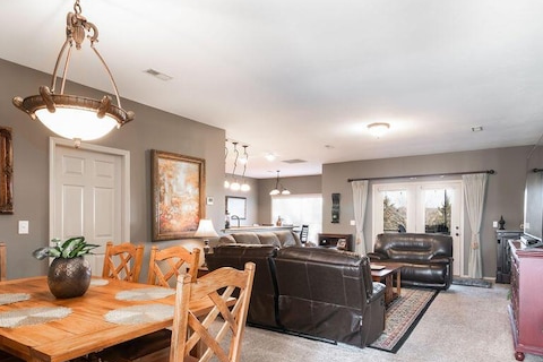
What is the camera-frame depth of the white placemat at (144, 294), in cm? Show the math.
Edge pixels: (114, 296), (175, 291)
Actual size across the view ≈ 36.3 cm
Apparent size = √((175 - 114)² + (296 - 291)²) = 61 px
Focal length ≈ 350 px
Distance from the camera = focal length × actual size / apparent size = 350 × 36.3 / 61 = 208.3 cm
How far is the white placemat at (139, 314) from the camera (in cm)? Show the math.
Edge pixels: (104, 318), (173, 311)
Actual size across the view ≈ 33.6 cm
Apparent size = √((173 - 104)² + (318 - 311)²) = 69 px
Distance from the camera = focal length × actual size / apparent size = 350 × 33.6 / 69 = 170.4 cm
